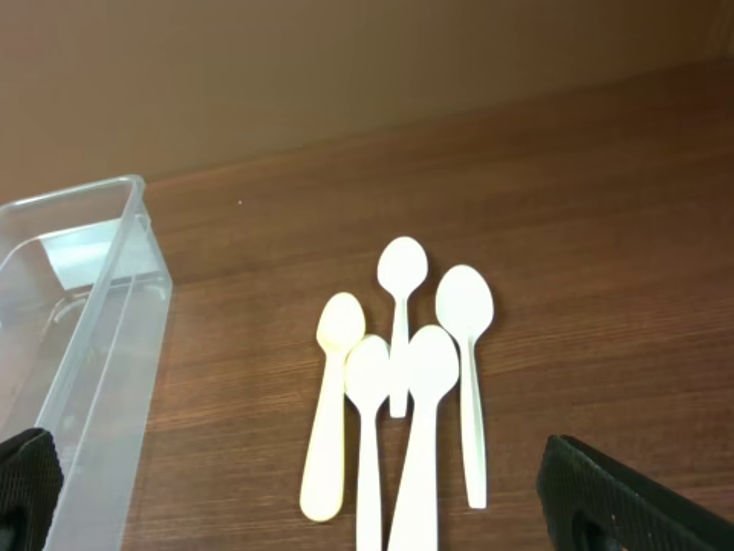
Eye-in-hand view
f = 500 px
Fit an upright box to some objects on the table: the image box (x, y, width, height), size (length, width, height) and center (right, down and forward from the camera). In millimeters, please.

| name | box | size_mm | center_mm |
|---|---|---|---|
| white plastic spoon | [436, 265, 58, 243] | [155, 34, 17] | [58, 54, 303] |

